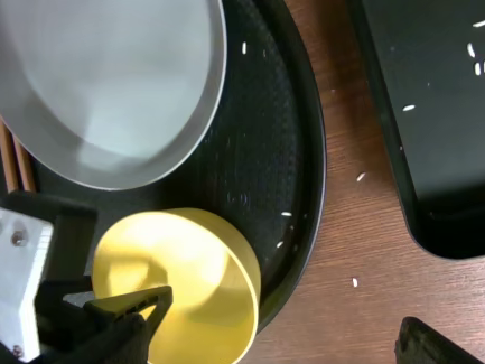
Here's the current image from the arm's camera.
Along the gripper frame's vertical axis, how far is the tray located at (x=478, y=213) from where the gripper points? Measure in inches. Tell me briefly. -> You'd move 1.0 in down.
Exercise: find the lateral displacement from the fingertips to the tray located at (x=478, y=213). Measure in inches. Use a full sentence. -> In the left-right direction, the tray located at (x=478, y=213) is displaced from the claw by 4.8 in to the right.
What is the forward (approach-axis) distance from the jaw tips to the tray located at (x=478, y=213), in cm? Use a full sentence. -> Along the tool axis, the tray located at (x=478, y=213) sits beyond the tool tip by 12.1 cm.
